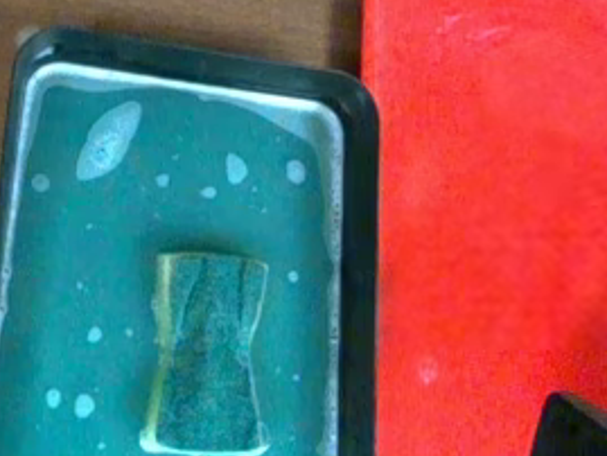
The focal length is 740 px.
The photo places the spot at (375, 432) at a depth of 37.4 cm.
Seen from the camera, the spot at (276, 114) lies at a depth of 40.1 cm.
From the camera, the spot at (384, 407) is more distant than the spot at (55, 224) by 5.4 cm.
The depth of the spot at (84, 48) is 35.4 cm.
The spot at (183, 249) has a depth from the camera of 37.1 cm.
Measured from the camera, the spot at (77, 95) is 36.1 cm away.
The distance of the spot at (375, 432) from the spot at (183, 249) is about 12.9 cm.
